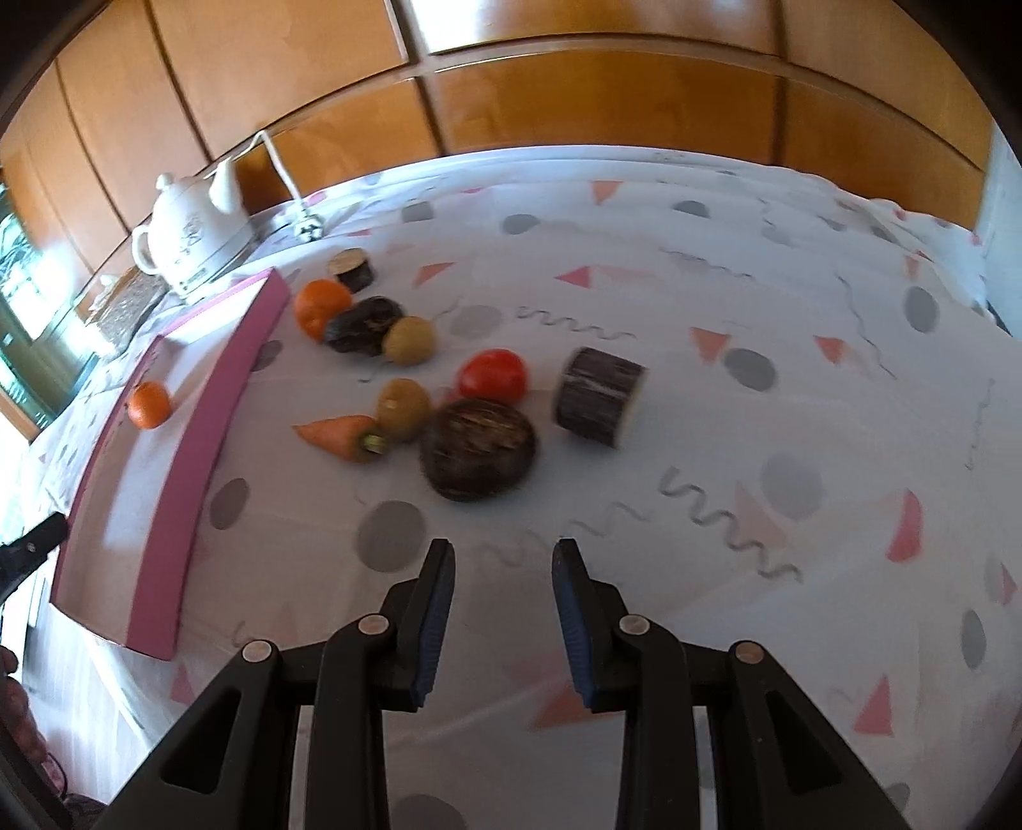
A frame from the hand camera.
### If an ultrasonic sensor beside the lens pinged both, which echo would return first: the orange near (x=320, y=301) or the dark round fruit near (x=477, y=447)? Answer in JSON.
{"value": "the dark round fruit"}

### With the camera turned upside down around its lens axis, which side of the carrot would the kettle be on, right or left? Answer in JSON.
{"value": "right"}

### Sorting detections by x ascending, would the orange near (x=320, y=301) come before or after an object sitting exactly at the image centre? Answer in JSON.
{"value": "before"}

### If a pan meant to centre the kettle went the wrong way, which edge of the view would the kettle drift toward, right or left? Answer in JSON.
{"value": "left"}

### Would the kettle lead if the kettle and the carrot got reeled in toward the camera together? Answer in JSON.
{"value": "no"}

